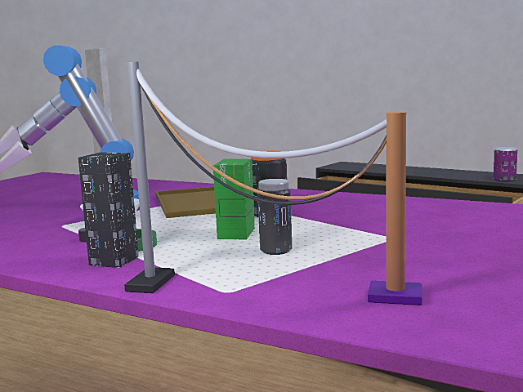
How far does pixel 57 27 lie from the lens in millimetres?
3863

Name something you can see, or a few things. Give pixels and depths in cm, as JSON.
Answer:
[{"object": "tray", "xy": [187, 202], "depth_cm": 165.8}, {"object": "jar", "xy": [274, 218], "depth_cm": 113.6}]

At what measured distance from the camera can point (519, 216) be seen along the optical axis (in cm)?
138.0

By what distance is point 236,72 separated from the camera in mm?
4035

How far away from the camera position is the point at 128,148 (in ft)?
5.328

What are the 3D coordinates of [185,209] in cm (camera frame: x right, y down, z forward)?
(-19.6, 3.5, 156.7)

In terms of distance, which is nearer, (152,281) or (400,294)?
(400,294)

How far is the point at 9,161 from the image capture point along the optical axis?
160.2 centimetres

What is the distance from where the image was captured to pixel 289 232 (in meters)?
1.156

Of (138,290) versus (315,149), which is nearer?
(315,149)

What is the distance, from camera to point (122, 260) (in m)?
1.124

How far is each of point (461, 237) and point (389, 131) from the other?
1.515 ft

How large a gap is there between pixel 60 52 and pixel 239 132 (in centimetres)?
259.6

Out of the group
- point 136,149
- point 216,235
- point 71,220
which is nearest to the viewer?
point 136,149

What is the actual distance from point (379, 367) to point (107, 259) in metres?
0.571

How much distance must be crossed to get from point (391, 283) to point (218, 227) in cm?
47.1

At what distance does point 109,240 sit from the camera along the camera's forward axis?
1.109m

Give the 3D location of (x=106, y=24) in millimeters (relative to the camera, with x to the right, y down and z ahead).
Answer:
(-995, -1100, 3891)
